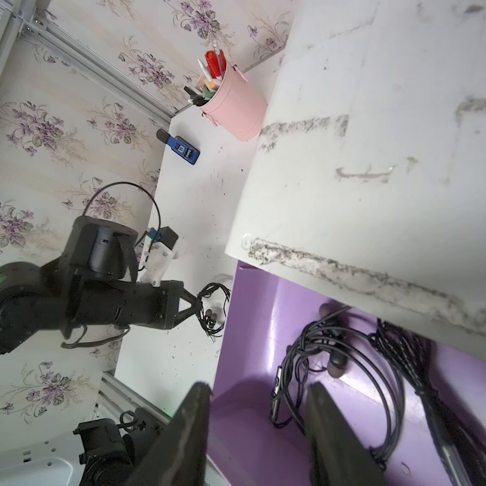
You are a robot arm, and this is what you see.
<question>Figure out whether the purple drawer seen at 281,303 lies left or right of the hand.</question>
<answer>Right.</answer>
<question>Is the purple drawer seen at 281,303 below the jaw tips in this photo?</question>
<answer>No.</answer>
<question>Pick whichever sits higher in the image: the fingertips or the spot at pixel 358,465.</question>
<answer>The fingertips.</answer>
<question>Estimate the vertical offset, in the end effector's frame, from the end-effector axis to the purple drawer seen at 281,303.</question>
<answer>5.4 cm down.</answer>
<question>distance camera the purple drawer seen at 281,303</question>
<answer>22.2 cm.</answer>
